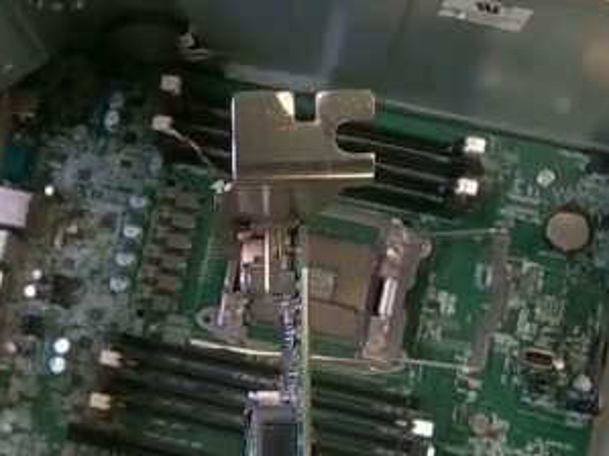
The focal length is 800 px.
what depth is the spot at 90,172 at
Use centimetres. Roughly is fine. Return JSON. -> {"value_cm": 40}
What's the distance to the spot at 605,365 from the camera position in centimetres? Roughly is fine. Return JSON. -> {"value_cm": 40}
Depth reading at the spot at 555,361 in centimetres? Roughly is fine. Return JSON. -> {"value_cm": 38}
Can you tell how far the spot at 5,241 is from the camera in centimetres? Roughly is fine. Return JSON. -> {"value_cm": 36}
